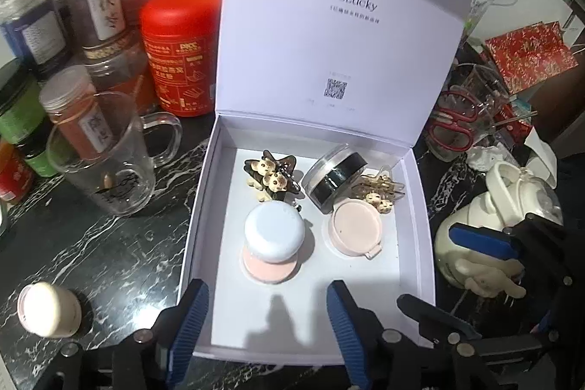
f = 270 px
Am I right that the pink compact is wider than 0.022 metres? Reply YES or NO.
YES

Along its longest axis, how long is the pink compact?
It's about 0.07 metres long.

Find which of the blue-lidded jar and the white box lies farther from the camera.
The white box is the more distant one.

